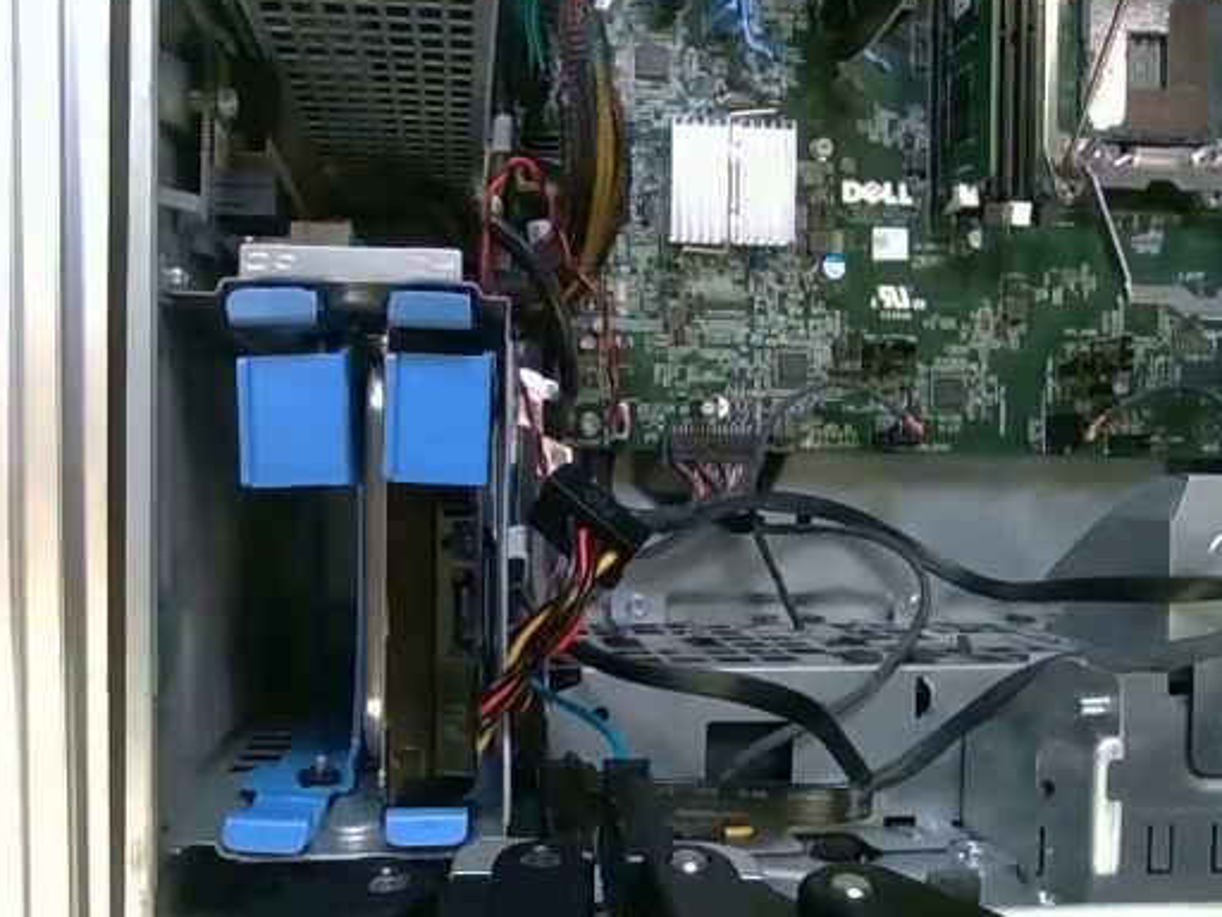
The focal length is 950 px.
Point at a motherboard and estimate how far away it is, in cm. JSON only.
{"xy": [1001, 220], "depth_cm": 32.4}
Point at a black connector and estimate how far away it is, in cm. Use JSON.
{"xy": [576, 502], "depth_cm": 19.0}
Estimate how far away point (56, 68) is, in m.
0.333
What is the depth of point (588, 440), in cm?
32.9
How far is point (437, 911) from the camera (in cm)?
10.2
